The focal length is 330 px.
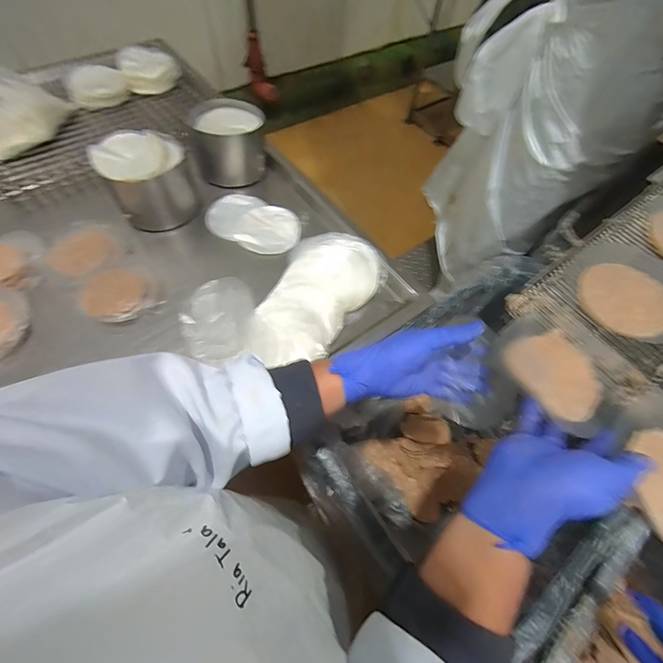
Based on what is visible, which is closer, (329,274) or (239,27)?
(329,274)

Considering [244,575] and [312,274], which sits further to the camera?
[312,274]

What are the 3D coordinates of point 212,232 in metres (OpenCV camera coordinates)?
(-0.229, -0.190, 0.636)

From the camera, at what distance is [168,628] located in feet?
0.495

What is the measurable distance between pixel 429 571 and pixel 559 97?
2.529ft

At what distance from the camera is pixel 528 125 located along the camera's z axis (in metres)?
0.659

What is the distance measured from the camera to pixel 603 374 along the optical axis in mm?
321

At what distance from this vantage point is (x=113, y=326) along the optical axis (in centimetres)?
52.3

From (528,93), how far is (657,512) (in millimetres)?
745

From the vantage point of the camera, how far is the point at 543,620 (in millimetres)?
357

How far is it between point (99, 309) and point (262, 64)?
245.6cm

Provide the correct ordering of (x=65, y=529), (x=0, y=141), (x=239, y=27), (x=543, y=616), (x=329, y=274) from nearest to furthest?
(x=65, y=529) → (x=543, y=616) → (x=329, y=274) → (x=0, y=141) → (x=239, y=27)

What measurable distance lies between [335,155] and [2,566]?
7.396ft

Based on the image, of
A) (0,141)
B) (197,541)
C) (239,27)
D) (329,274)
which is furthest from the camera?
(239,27)

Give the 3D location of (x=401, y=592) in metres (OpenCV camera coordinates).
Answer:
(0.056, 0.208, 0.264)

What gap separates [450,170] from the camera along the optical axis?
1.021 metres

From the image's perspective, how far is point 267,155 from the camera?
0.732 m

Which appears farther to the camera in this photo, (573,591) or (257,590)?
(573,591)

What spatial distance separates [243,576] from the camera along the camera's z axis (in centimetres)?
20.3

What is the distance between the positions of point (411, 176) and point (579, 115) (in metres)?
1.776

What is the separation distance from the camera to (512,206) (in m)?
0.771

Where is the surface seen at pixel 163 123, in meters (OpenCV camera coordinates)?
(-0.460, -0.571, 0.910)

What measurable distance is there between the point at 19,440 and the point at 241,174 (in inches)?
25.63
